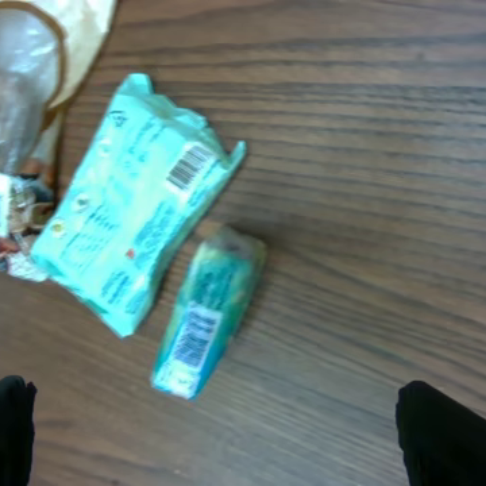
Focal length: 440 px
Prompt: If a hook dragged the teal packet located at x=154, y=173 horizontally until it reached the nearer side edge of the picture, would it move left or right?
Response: left

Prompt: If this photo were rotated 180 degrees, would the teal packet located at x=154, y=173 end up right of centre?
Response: yes

